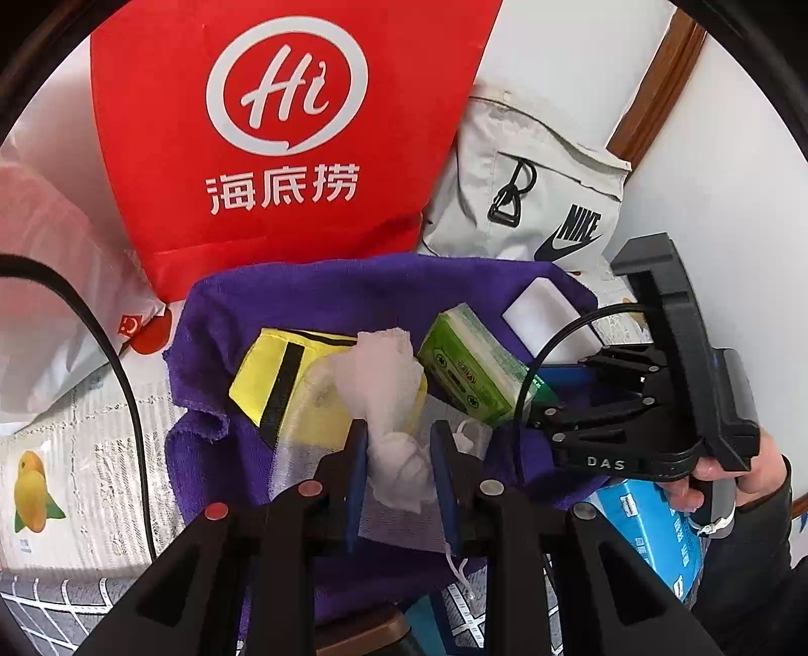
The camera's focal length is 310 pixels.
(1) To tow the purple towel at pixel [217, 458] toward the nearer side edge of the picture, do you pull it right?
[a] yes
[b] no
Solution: b
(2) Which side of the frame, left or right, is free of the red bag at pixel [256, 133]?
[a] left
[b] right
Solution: b
